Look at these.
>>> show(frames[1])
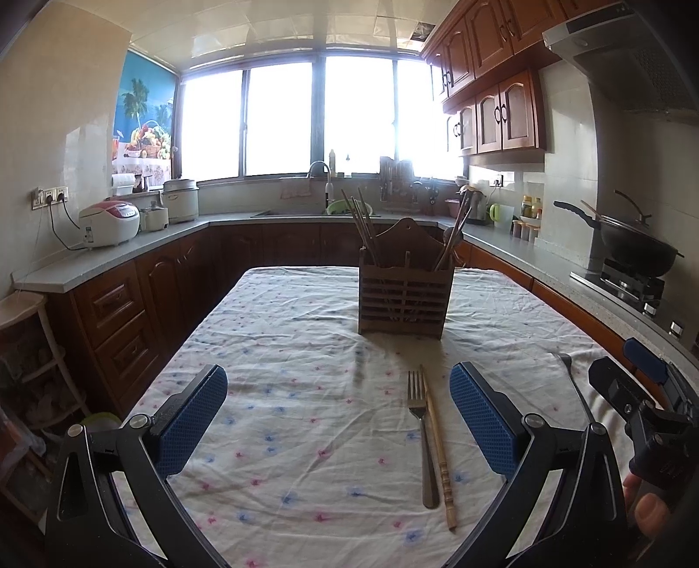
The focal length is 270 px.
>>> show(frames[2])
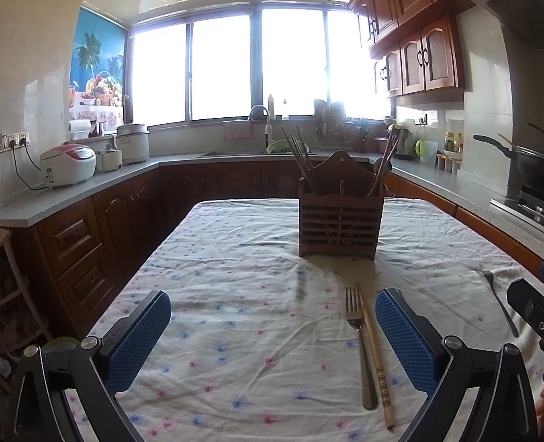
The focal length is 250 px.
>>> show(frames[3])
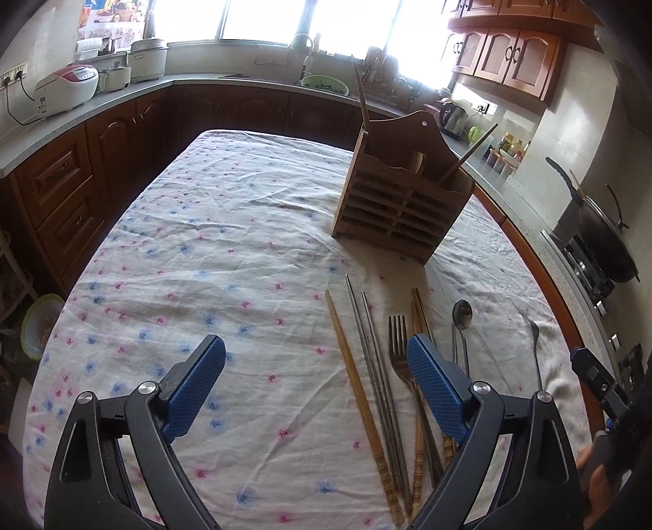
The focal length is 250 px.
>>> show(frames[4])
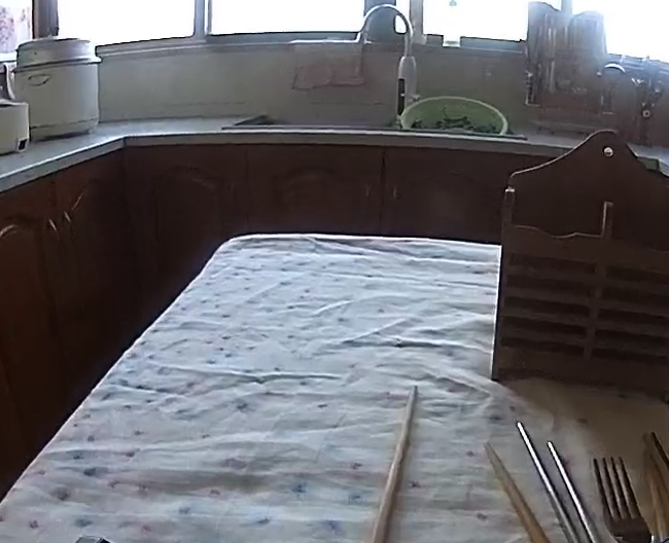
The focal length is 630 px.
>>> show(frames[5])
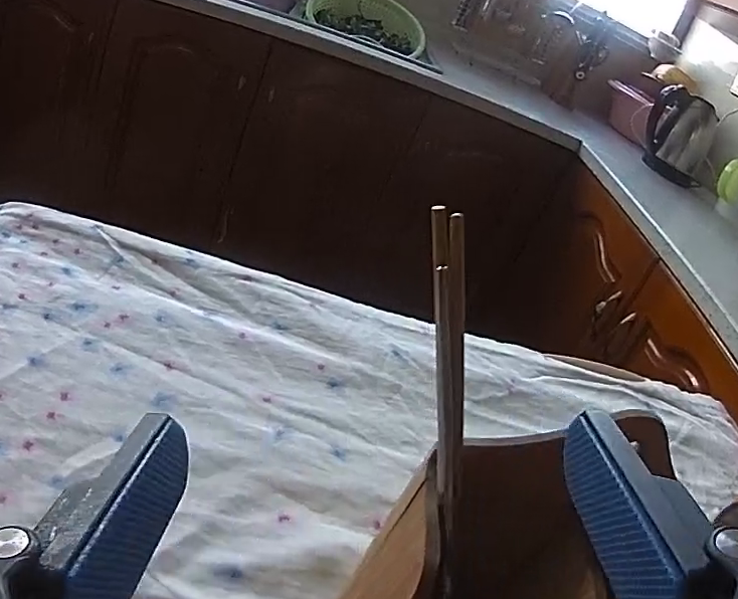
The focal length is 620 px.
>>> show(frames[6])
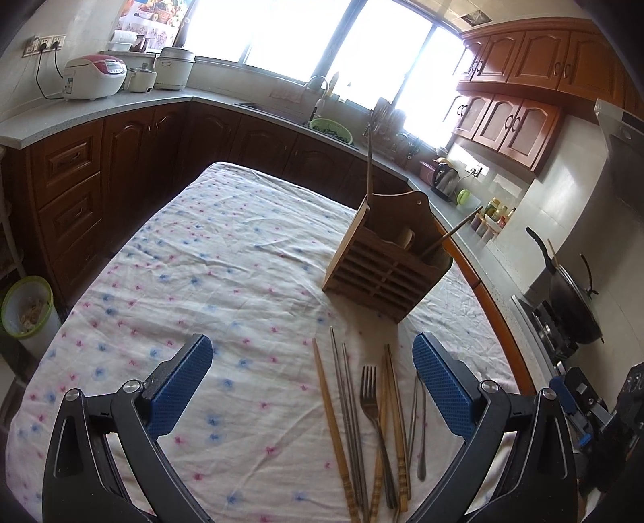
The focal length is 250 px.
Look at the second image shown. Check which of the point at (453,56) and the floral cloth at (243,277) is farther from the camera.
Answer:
The point at (453,56), I'd say.
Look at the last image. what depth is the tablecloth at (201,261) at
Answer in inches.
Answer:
It's about 12.2 in away.
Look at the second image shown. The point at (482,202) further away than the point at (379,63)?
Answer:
nope
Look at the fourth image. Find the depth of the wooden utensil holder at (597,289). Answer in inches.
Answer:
Approximately 16.4 in.
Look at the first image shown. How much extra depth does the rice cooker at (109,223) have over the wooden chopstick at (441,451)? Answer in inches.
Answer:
25.9 in behind.
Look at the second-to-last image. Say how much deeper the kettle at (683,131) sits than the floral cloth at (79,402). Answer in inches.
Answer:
Close to 40.0 in.
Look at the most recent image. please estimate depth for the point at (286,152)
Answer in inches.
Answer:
About 53.0 in from the camera.
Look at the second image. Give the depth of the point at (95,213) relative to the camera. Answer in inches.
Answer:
Estimated at 37.0 in.
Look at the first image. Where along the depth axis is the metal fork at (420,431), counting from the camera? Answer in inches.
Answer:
Maybe 9.7 in.
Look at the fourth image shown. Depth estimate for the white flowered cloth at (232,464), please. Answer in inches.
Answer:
Maybe 13.8 in.
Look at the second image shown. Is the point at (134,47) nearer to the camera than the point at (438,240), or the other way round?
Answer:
I'd say the point at (438,240).
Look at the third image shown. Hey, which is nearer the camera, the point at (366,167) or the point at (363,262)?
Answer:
Pretty sure it's the point at (366,167).
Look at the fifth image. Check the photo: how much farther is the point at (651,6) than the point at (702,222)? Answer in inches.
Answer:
Looks like 25.1 in.
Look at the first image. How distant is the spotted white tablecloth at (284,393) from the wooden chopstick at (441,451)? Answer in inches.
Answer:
roughly 7.5 in
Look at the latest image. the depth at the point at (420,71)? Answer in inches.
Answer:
58.9 in, roughly.
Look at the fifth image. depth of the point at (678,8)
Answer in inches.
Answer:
70.9 in from the camera.
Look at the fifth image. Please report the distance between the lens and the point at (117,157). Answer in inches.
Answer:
51.9 in from the camera.
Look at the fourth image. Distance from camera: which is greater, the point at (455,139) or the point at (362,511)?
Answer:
The point at (455,139) is the more distant one.
